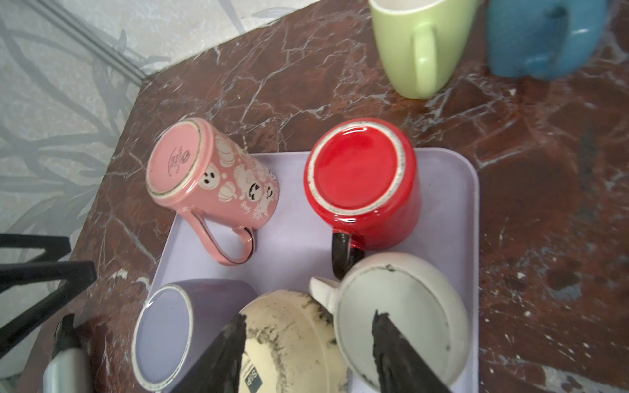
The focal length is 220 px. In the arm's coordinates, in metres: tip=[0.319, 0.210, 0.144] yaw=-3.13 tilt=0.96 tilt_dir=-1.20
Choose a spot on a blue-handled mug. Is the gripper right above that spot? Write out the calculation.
Blue-handled mug: pixel (542, 34)
Going straight down, the gripper lands at: (328, 319)
Offset right in the picture ≈ 0.159 m
Offset up in the picture ≈ 0.176 m
Picture right, in the arm's axes = (cos(yaw), sin(yaw)) = (cos(-3.13), sin(-3.13)) = (-1.000, -0.012)
Picture up, in the arm's axes = (-sin(yaw), cos(yaw)) = (0.012, -1.000)
Move = offset right × picture right + offset up × picture up = 0.159 × (-1.000, -0.012) + 0.176 × (0.012, -1.000) = (-0.157, -0.178) m
New position = tip + move = (0.319, 0.210) + (-0.157, -0.178) = (0.162, 0.032) m
Distance to move = √((-0.157)² + (-0.178)²) = 0.237 m
Lined up (within 0.02 m)? 0.237 ≥ 0.02, so no
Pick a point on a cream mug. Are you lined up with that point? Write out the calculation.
Cream mug: pixel (391, 283)
Going straight down, the gripper lands at: (328, 319)
Offset right in the picture ≈ 0.035 m
Offset up in the picture ≈ 0.016 m
Picture right, in the arm's axes = (cos(yaw), sin(yaw)) = (cos(-3.13), sin(-3.13)) = (-1.000, -0.012)
Picture up, in the arm's axes = (-sin(yaw), cos(yaw)) = (0.012, -1.000)
Move = offset right × picture right + offset up × picture up = 0.035 × (-1.000, -0.012) + 0.016 × (0.012, -1.000) = (-0.035, -0.016) m
New position = tip + move = (0.319, 0.210) + (-0.035, -0.016) = (0.284, 0.194) m
Distance to move = √((-0.035)² + (-0.016)²) = 0.038 m
Lined up (within 0.02 m)? 0.038 ≥ 0.02, so no
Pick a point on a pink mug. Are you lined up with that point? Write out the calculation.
Pink mug: pixel (206, 179)
Going straight down, the gripper lands at: (328, 319)
Offset right in the picture ≈ -0.101 m
Offset up in the picture ≈ 0.097 m
Picture right, in the arm's axes = (cos(yaw), sin(yaw)) = (cos(-3.13), sin(-3.13)) = (-1.000, -0.012)
Picture up, in the arm's axes = (-sin(yaw), cos(yaw)) = (0.012, -1.000)
Move = offset right × picture right + offset up × picture up = -0.101 × (-1.000, -0.012) + 0.097 × (0.012, -1.000) = (0.102, -0.096) m
New position = tip + move = (0.319, 0.210) + (0.102, -0.096) = (0.421, 0.114) m
Distance to move = √(0.102² + (-0.096)²) = 0.140 m
Lined up (within 0.02 m)? 0.140 ≥ 0.02, so no
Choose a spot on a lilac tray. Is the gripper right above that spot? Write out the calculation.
Lilac tray: pixel (291, 255)
Going straight down, the gripper lands at: (328, 319)
Offset right in the picture ≈ -0.078 m
Offset up in the picture ≈ 0.052 m
Picture right, in the arm's axes = (cos(yaw), sin(yaw)) = (cos(-3.13), sin(-3.13)) = (-1.000, -0.012)
Picture up, in the arm's axes = (-sin(yaw), cos(yaw)) = (0.012, -1.000)
Move = offset right × picture right + offset up × picture up = -0.078 × (-1.000, -0.012) + 0.052 × (0.012, -1.000) = (0.079, -0.051) m
New position = tip + move = (0.319, 0.210) + (0.079, -0.051) = (0.398, 0.159) m
Distance to move = √(0.079² + (-0.051)²) = 0.094 m
Lined up (within 0.02 m)? 0.094 ≥ 0.02, so no
